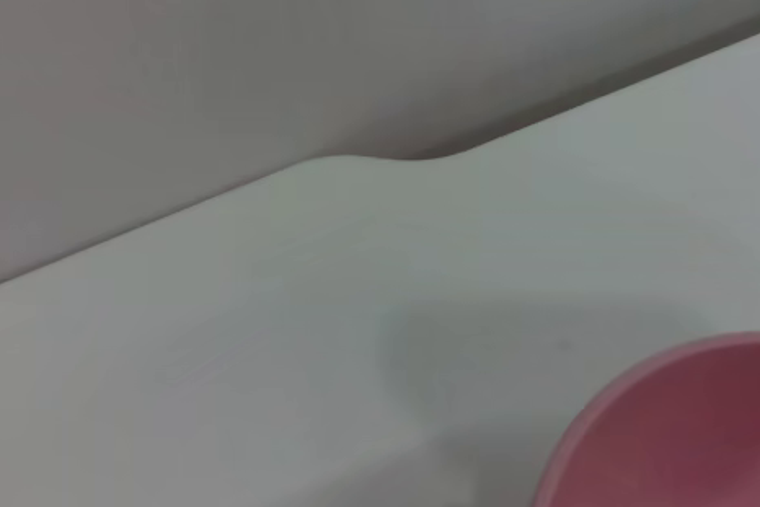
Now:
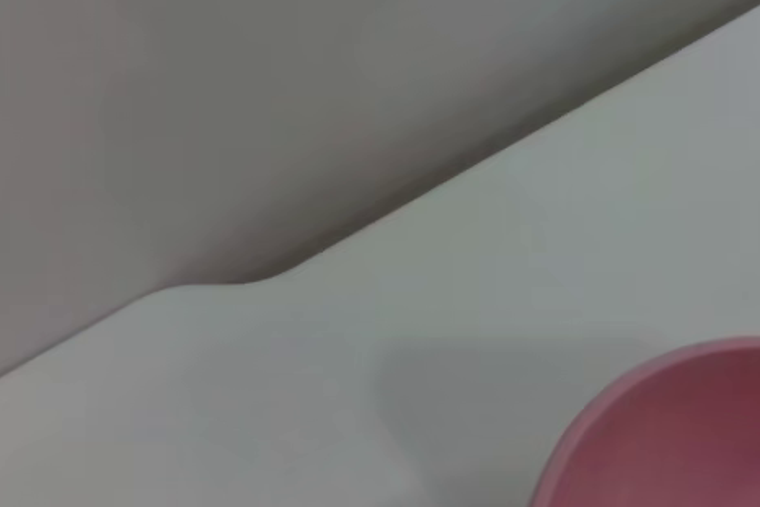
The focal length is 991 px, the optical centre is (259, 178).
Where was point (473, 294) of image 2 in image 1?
[679, 195]
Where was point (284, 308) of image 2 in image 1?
[463, 189]
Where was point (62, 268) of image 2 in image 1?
[240, 115]
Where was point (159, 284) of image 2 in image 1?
[326, 150]
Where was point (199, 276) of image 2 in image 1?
[368, 148]
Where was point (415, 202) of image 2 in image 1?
[616, 95]
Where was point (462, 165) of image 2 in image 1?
[660, 67]
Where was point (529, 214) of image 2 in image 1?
[748, 118]
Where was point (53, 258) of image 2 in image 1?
[233, 102]
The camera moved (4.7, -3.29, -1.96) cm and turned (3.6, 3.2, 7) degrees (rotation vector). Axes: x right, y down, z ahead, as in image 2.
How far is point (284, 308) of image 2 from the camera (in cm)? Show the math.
Same point in image 1: (463, 189)
Lens distortion: small
With the camera's turn undone = (463, 189) rotated by (-3.6, -3.2, -7) degrees = (410, 229)
Shift in x = 410 - 284 = 126 px
Pixels from centre = 410 - 259 = 151 px
Depth = (focal length × move right - pixels from centre × move ahead) / shift = (991 × 4.7 - 151 × (-1.96)) / 126 = (4657.7 - (-295.96)) / 126 = 4953.66 / 126 = 39.3 cm
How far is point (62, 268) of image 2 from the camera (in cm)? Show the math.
Same point in image 1: (240, 115)
Lens distortion: small
With the camera's turn undone = (240, 115) rotated by (-3.6, -3.2, -7) degrees = (181, 183)
Shift in x = 181 - 62 = 119 px
Pixels from centre = 181 - 259 = -78 px
Depth = (focal length × move right - pixels from centre × move ahead) / shift = (991 × 4.7 - (-78) × (-1.96)) / 119 = (4657.7 - 152.88) / 119 = 4504.82 / 119 = 37.9 cm
